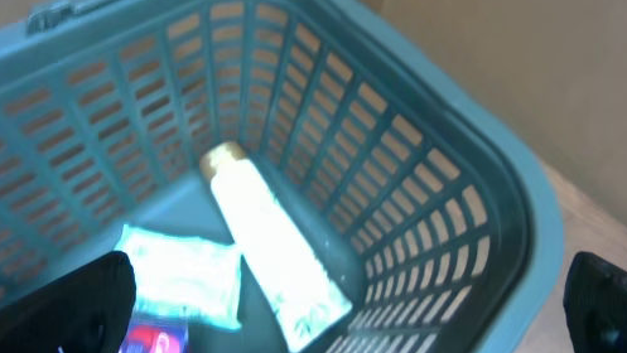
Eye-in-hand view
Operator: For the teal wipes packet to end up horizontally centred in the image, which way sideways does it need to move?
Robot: Right
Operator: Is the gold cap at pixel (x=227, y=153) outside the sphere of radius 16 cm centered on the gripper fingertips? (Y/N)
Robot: Y
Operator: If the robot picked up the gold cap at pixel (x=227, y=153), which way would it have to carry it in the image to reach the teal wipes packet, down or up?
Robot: Down
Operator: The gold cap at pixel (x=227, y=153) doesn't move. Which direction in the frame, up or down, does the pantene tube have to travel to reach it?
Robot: Up
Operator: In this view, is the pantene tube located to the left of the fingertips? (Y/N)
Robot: Y
